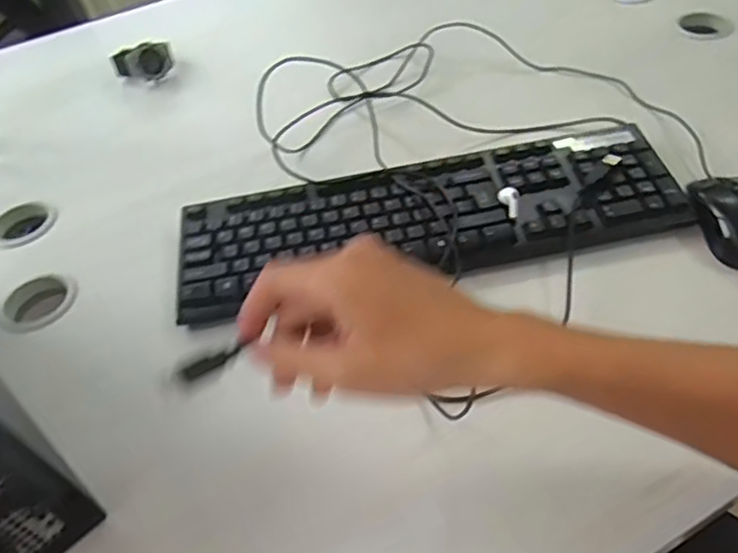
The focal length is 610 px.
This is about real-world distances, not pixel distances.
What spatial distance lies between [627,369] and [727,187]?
0.311m

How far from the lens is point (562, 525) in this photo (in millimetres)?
366

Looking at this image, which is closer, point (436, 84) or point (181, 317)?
point (181, 317)

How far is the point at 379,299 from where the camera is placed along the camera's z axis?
30.6 cm

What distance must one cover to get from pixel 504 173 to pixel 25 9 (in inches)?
44.40

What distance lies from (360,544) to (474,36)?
0.596 m

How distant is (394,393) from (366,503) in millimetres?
130

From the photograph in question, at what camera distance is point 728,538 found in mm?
458

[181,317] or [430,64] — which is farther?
[430,64]

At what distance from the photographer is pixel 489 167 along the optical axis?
22.62 inches

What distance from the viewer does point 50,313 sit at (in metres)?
0.552

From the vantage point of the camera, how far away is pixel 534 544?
1.202 feet

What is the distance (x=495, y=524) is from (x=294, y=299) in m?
0.195

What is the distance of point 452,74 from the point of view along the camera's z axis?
0.731 metres

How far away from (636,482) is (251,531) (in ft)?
0.798

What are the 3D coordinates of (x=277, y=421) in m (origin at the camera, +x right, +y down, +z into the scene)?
(-0.063, 0.101, 0.422)

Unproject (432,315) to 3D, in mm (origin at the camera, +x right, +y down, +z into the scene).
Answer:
(32, 20, 301)

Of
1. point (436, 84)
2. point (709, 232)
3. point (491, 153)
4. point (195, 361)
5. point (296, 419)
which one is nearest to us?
point (195, 361)

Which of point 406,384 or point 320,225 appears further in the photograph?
point 320,225

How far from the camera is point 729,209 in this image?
497 millimetres

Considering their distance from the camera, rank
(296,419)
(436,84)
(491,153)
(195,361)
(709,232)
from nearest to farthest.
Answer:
(195,361)
(296,419)
(709,232)
(491,153)
(436,84)

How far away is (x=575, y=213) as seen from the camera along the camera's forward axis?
0.519 metres

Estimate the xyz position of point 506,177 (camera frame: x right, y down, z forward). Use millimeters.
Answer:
(127, -90, 559)
